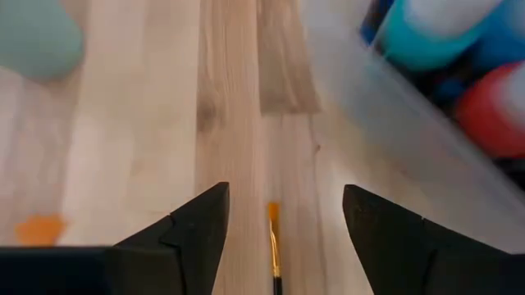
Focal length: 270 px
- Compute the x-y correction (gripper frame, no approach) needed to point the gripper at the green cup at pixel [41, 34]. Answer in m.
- 0.154 m left, then 0.065 m up
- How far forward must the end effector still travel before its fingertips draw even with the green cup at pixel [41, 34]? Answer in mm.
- 90 mm
